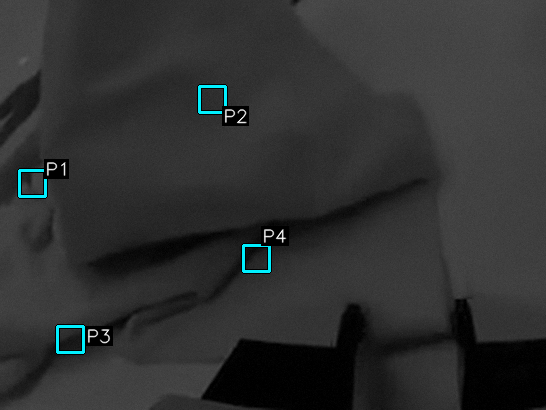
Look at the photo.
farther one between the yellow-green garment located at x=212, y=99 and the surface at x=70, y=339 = surface at x=70, y=339
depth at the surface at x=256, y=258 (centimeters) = 15.9
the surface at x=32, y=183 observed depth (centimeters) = 22.4
